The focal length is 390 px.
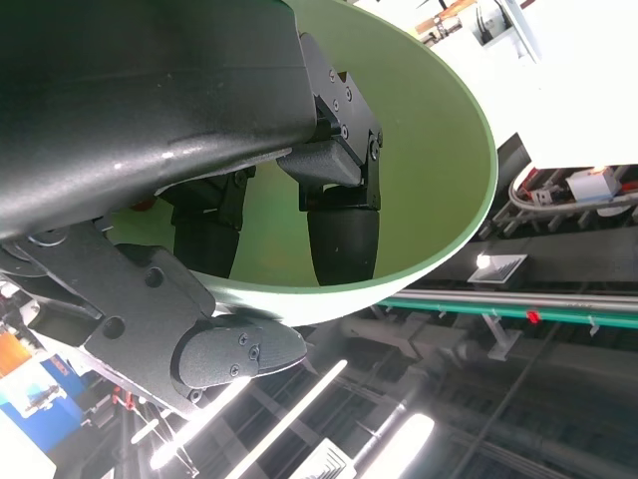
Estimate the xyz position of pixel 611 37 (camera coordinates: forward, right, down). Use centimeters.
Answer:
(109.7, 81.6, -57.9)

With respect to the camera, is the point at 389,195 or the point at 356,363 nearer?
the point at 389,195

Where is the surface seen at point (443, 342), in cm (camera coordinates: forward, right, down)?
(397.0, 120.1, 104.2)

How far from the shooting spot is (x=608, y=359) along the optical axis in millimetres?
3185

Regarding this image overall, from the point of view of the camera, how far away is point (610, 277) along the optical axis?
3430mm

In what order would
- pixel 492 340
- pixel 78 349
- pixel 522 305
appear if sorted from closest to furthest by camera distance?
pixel 78 349, pixel 522 305, pixel 492 340

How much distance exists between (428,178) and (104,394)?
234.17 inches

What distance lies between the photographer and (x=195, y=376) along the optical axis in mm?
94

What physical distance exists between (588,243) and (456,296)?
142.7 centimetres

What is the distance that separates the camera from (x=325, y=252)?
0.15m

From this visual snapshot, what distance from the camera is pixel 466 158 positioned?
0.621 feet

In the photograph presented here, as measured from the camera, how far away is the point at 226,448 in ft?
15.76

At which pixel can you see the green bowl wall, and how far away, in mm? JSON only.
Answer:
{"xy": [429, 140], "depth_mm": 212}

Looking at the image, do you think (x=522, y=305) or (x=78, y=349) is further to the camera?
(x=522, y=305)

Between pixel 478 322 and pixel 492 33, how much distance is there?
3321mm

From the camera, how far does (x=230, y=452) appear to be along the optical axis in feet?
15.49

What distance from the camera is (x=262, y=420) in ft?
16.13

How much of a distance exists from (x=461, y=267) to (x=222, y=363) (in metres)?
5.11
